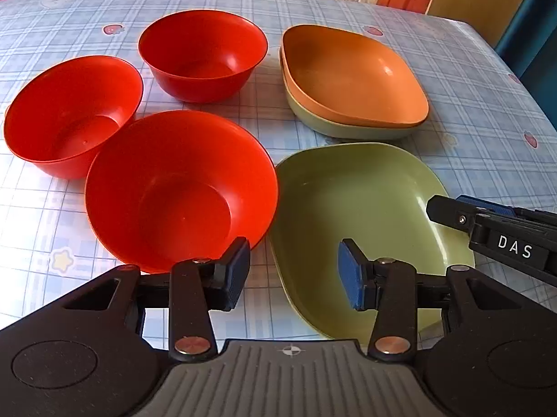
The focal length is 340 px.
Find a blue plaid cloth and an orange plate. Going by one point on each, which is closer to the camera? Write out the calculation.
Blue plaid cloth: pixel (14, 238), depth ≈ 18.3 cm
Orange plate: pixel (342, 76), depth ≈ 35.8 cm
Compare the depths: 18.3 < 35.8
Answer: blue plaid cloth
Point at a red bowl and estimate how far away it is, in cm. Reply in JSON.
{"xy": [57, 123], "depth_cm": 24.0}
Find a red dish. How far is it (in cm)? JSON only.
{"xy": [181, 183], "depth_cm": 23.3}
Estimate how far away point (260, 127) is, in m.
0.299
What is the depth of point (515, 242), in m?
0.147
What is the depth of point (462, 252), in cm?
23.2
